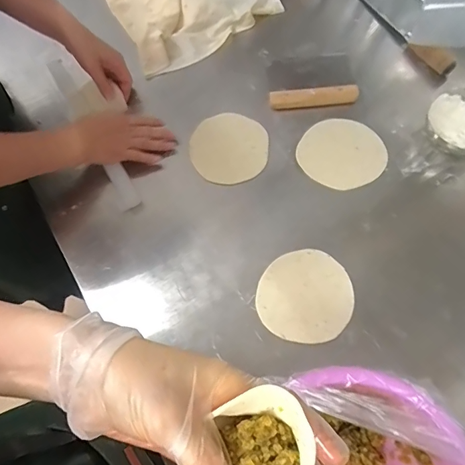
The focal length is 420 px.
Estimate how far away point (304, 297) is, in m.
0.600
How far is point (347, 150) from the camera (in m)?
0.685
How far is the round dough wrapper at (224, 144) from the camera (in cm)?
69.0
